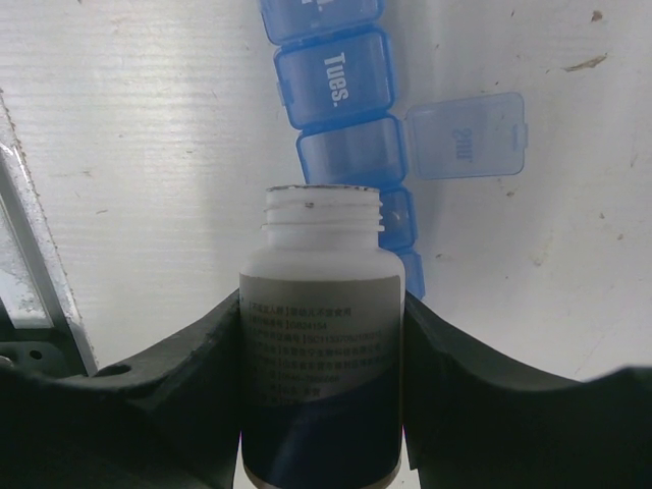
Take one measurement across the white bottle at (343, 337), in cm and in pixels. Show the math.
Actual size ≈ 4.5 cm
Opposite edges: (242, 337), (401, 337)
Apparent size = 401 - 242 = 159 px
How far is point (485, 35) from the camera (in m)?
0.15
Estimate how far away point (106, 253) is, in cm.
18.8
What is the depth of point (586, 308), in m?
0.21
